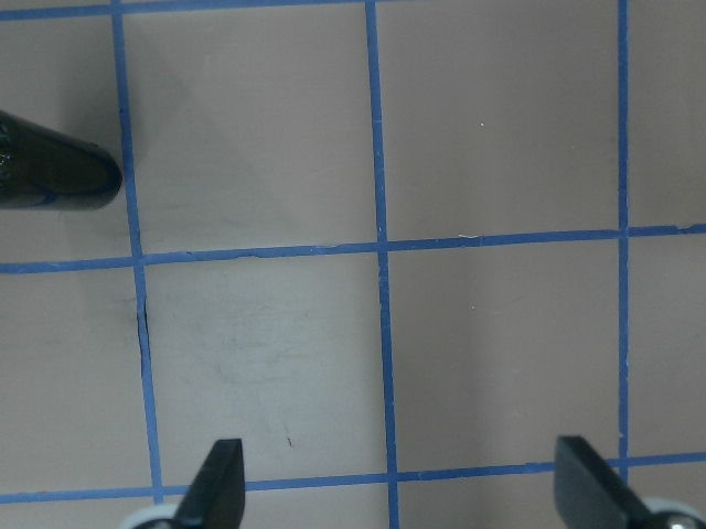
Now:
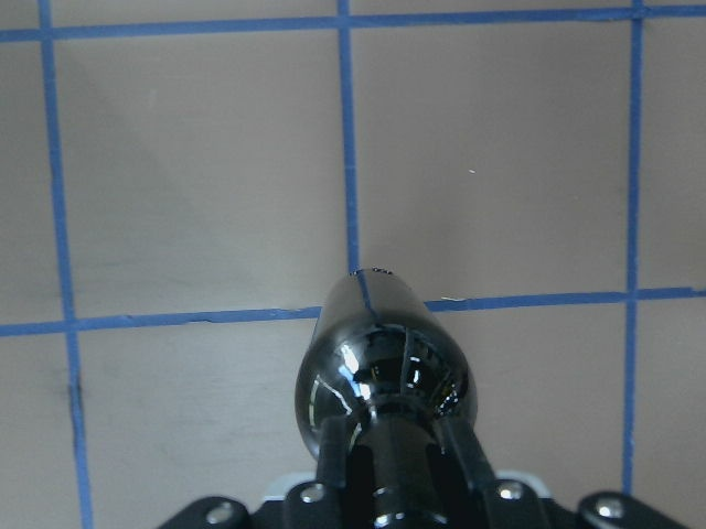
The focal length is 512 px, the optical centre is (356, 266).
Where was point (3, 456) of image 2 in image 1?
[79, 375]
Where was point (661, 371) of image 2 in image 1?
[651, 300]
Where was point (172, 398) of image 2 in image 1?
[225, 324]
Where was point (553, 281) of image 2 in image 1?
[554, 220]
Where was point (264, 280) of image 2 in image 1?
[304, 220]
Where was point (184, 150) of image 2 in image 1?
[236, 108]
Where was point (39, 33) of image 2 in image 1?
[110, 8]
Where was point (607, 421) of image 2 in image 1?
[604, 344]
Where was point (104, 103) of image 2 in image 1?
[168, 69]
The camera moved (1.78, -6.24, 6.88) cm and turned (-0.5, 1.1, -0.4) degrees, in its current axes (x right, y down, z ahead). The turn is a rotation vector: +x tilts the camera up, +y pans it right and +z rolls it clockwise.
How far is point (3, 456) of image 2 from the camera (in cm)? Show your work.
In image 1: (79, 375)
Lens distortion: small
Without the rotation = (79, 375) rotated by (0.5, -1.1, 0.4) degrees = (66, 369)
Parallax in y = 369 − 456 = -87 px
Pixels from centre = 369 − 266 = 103 px
Depth = (focal length × move down − pixels from centre × move ahead) ÷ parallax = (512 × (-6.24) − 103 × 6.88) ÷ (-87) = (-3194.88 − 708.64) ÷ (-87) = -3903.52 ÷ (-87) = 44.9 cm
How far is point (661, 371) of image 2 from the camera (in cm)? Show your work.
In image 1: (651, 300)
Lens distortion: small
Without the rotation = (651, 300) rotated by (0.5, -1.1, 0.4) degrees = (638, 297)
Parallax in y = 297 − 371 = -74 px
Pixels from centre = 297 − 266 = 31 px
Depth = (focal length × move down − pixels from centre × move ahead) ÷ parallax = (512 × (-6.24) − 31 × 6.88) ÷ (-74) = (-3194.88 − 213.28) ÷ (-74) = -3408.16 ÷ (-74) = 46.1 cm
